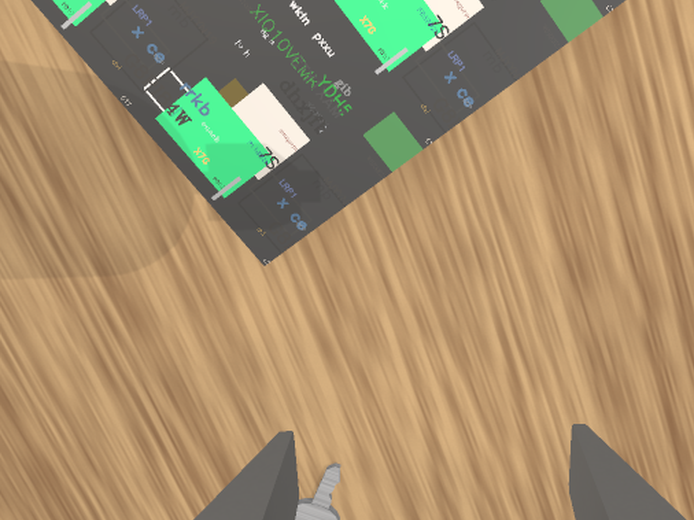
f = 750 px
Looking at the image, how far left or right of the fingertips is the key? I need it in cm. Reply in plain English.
Laterally, the key lies away from the gripper tips by 5.0 cm left.
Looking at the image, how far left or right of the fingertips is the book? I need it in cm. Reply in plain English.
Laterally, the book lies away from the gripper tips by 3.3 cm left.
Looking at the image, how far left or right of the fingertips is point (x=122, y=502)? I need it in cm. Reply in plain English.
Laterally, point (x=122, y=502) lies away from the gripper tips by 14.0 cm left.
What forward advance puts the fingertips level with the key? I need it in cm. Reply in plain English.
The key lies ahead of the gripper tips, along the gripper axis, by 15.7 cm.
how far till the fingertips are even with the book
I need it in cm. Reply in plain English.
Depth-wise, along the approach, the book lies in front of the fingers by 15.4 cm.
